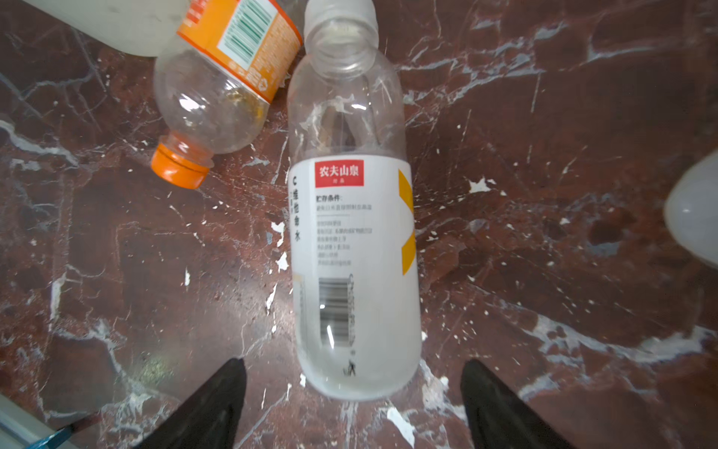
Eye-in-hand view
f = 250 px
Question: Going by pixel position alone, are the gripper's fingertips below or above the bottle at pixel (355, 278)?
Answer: In the photo, the gripper's fingertips are below the bottle at pixel (355, 278).

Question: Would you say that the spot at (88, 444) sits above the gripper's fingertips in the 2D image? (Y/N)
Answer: N.

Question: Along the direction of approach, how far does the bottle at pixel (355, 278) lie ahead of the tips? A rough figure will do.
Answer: Still 1 inch.

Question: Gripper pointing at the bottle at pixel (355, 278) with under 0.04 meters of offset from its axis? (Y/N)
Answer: Y

